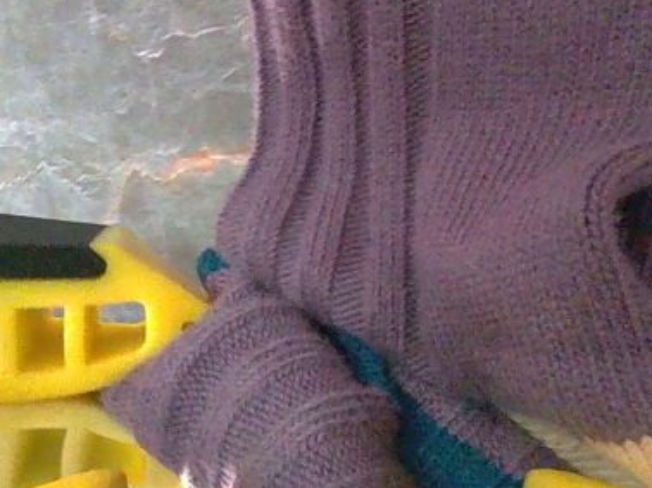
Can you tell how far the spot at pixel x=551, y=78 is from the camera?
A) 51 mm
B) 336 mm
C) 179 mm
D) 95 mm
D) 95 mm

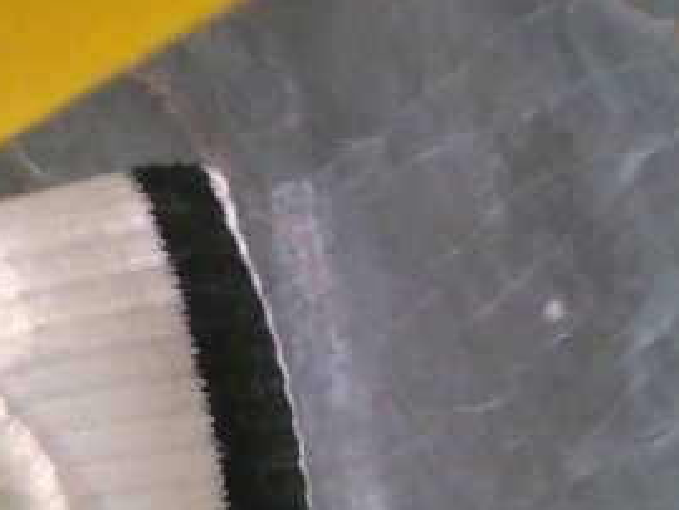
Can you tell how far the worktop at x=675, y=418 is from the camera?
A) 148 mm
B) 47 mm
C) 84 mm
A) 148 mm

